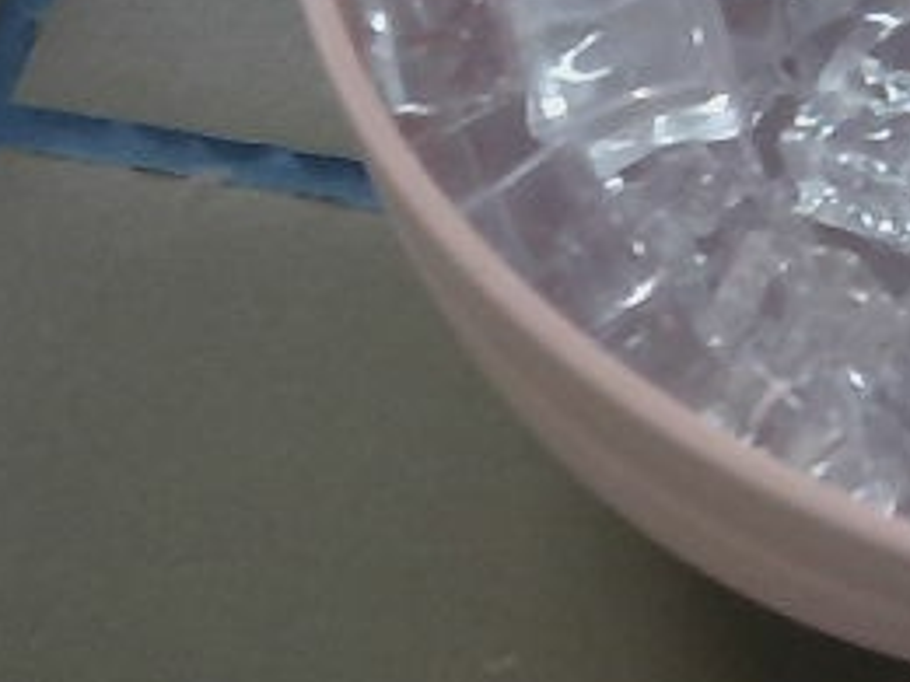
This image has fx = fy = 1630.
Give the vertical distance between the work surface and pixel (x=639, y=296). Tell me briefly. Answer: Its height is 6.4 cm.
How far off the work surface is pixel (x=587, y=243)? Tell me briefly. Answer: Its height is 6.6 cm.
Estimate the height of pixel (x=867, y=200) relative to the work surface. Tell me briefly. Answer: It's 6.2 cm up.
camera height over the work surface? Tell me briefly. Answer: It's 23.1 cm up.
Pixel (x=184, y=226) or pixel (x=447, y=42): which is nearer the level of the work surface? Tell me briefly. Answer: Pixel (x=184, y=226) is lower.
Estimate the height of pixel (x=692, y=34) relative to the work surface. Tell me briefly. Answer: Its height is 6.8 cm.
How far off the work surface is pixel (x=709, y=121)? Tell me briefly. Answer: Its height is 6.7 cm.
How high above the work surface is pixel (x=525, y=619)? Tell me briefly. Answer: Its height is 0.0 cm.
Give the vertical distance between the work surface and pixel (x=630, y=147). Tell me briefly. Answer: It's 6.8 cm up.
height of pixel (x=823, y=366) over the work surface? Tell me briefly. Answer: It's 6.1 cm up.
